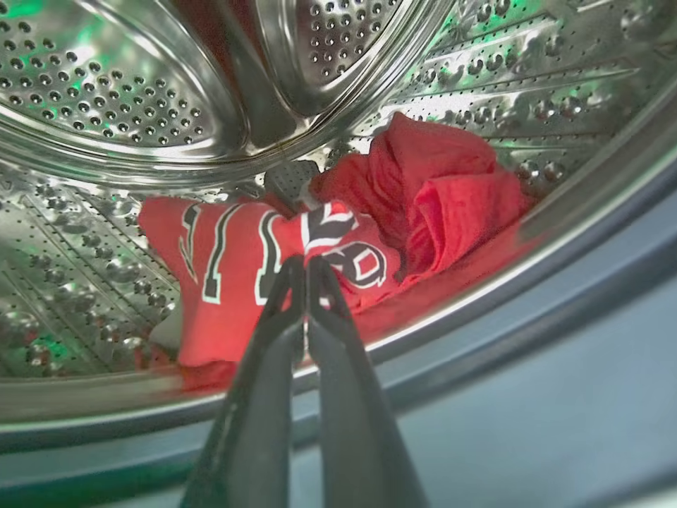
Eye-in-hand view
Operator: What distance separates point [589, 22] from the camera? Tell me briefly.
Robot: Roughly 0.218 m.
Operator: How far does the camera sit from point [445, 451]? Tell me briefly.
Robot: Depth: 0.152 m.
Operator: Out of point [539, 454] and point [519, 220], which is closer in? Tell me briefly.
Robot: The closer one is point [539, 454].
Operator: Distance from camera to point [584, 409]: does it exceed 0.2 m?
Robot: No
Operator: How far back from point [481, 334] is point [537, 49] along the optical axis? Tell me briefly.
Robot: About 0.077 m.
